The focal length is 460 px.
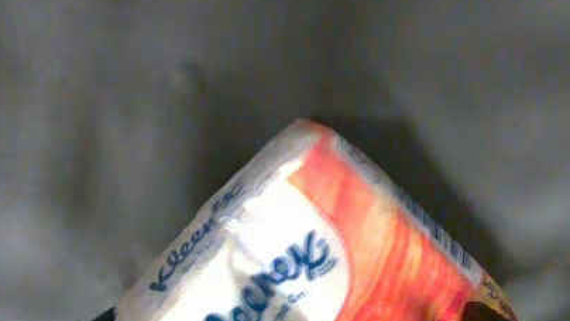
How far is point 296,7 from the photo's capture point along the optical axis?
0.095 meters

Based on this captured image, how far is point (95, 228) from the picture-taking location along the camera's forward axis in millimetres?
103

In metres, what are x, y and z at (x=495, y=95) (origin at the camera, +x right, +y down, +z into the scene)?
(0.048, -0.015, 0.102)

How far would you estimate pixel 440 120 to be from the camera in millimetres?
103

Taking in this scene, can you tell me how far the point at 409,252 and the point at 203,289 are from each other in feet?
0.126

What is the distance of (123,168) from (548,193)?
0.325 ft

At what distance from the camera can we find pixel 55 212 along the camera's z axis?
10.1cm

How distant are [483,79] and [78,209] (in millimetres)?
94

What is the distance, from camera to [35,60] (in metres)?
0.093

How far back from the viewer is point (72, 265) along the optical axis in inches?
4.10

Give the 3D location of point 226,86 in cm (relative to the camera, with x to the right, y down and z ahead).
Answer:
(-1.2, -1.5, 9.8)

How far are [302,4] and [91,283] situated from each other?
7.8 cm

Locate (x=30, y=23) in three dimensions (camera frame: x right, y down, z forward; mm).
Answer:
(-50, -27, 92)

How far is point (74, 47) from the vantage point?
0.306 feet

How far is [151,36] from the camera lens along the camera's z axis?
0.094 m

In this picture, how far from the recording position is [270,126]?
101mm

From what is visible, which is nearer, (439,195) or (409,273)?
(409,273)

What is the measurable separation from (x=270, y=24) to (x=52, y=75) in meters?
0.045

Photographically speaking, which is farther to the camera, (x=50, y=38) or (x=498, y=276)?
(x=498, y=276)

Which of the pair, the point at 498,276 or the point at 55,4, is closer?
the point at 55,4

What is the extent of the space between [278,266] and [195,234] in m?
0.017
